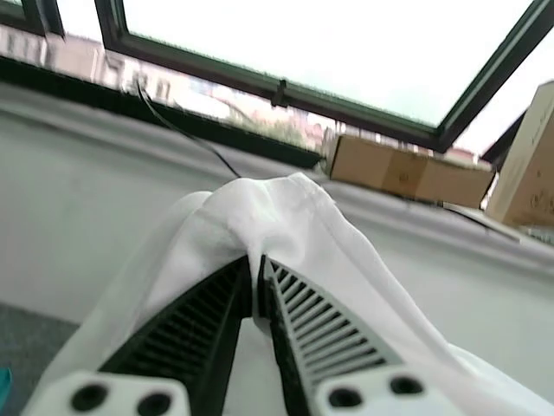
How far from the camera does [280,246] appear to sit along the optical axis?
5.70 inches

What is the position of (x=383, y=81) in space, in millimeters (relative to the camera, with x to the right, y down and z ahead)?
(138, -152, 486)

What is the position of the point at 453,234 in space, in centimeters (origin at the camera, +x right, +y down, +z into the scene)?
(22.2, 3.6, 48.0)

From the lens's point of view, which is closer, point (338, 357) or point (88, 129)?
point (338, 357)

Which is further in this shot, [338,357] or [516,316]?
[516,316]

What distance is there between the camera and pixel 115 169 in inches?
19.67

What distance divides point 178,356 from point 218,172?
40.8 cm

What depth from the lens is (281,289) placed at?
0.114m

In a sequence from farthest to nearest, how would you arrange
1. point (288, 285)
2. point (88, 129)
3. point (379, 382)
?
point (88, 129), point (288, 285), point (379, 382)

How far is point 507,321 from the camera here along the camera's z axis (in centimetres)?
49.5

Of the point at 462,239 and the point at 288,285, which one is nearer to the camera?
the point at 288,285

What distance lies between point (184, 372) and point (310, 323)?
0.031 metres

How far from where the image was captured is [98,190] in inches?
19.86

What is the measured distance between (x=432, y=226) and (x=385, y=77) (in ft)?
0.622

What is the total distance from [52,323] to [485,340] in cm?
54.5

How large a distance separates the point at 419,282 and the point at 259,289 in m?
0.413

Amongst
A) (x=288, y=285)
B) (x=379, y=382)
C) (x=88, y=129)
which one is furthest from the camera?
(x=88, y=129)

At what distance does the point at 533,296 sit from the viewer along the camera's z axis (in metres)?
0.491

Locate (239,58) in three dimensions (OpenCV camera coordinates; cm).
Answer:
(-3.9, -18.1, 48.9)

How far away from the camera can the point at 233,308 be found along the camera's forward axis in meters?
0.111

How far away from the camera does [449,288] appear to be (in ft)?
1.612

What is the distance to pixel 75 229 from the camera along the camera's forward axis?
514 mm

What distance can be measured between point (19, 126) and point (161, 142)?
0.173m
